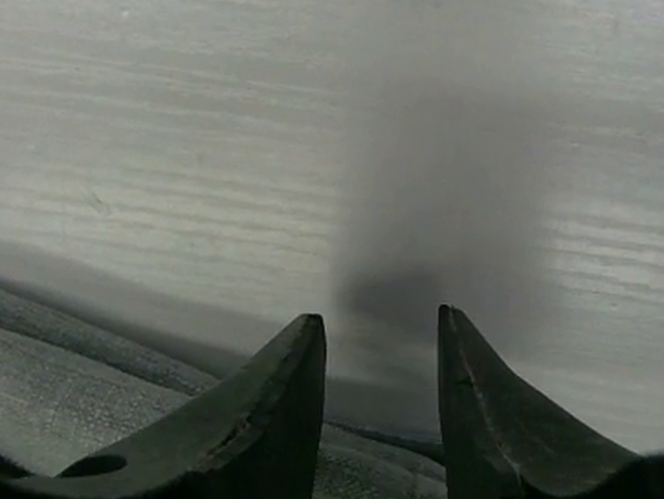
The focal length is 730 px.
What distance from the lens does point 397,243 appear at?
157 mm

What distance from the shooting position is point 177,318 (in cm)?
17.4

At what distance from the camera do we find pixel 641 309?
153 mm

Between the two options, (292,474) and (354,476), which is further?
(354,476)

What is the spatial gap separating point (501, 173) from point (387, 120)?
26mm

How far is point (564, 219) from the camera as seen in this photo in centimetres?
14.8

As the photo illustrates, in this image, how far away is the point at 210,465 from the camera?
0.075m

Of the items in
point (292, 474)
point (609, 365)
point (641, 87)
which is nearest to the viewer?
point (292, 474)

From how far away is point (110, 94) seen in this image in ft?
0.505

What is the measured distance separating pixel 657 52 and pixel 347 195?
6.8cm

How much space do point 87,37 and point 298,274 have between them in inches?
2.57

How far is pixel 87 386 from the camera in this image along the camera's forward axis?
0.175 m

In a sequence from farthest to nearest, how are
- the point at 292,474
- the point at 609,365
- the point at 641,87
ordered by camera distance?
the point at 609,365, the point at 641,87, the point at 292,474

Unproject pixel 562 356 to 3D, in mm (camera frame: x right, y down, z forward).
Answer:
(52, 24, 161)

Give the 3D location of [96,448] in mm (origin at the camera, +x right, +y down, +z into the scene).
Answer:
(-54, 46, 175)

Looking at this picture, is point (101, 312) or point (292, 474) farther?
point (101, 312)

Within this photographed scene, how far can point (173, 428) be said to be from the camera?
9.0cm

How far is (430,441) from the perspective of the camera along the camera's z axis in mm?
176

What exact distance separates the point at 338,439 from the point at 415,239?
5.4 cm

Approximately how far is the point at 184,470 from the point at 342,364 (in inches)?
3.94

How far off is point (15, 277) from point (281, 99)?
7.9 centimetres

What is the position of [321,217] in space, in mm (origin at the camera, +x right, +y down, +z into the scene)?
(-2, -7, 157)
